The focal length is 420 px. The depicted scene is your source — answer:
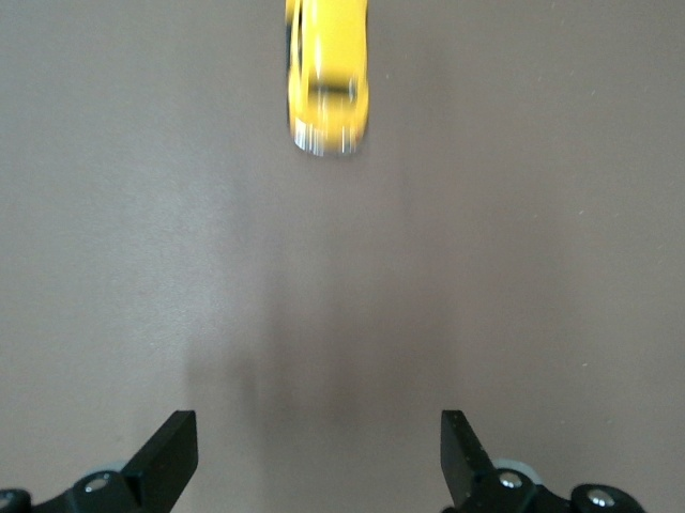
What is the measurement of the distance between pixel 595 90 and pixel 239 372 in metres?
0.297

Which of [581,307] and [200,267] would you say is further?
[581,307]

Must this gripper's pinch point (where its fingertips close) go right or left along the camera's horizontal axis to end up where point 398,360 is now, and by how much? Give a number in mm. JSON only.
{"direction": "right", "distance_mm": 41}

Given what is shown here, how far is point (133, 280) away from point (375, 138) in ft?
0.516

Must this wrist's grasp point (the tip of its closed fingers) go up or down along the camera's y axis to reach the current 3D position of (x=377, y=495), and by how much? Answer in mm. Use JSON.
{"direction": "down", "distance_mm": 71}

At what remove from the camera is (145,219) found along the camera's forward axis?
22.0 centimetres

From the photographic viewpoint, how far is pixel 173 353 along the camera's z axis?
21.8 cm

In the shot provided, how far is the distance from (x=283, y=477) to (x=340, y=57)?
226 millimetres

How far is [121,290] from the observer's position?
21.5cm

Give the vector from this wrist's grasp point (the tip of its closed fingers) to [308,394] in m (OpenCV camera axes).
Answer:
(-0.010, 0.012, 0.066)

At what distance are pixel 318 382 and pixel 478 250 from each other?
12.5cm

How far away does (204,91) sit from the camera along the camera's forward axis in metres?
0.231

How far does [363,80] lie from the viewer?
0.227m

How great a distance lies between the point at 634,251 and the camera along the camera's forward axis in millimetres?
280

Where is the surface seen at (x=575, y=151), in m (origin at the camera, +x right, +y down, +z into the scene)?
(0.154, -0.074, 0.276)

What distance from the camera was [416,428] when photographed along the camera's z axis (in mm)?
241

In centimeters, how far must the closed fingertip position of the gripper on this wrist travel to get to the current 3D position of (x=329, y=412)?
7.1

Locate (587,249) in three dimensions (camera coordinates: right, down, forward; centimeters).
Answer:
(16.0, -0.8, 27.3)

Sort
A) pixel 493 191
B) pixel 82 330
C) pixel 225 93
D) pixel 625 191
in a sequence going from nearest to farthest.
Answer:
1. pixel 82 330
2. pixel 225 93
3. pixel 493 191
4. pixel 625 191

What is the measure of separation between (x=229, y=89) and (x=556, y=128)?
210 millimetres

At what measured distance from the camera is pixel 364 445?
235 millimetres

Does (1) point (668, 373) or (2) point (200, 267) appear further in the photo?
(1) point (668, 373)

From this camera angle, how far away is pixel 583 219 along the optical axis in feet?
0.899

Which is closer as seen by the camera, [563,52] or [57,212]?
[57,212]

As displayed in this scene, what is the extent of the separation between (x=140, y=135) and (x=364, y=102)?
0.123 metres

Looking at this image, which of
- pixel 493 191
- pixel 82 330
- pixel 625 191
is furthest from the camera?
pixel 625 191

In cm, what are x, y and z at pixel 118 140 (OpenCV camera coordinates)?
(-12.2, -6.5, 22.0)
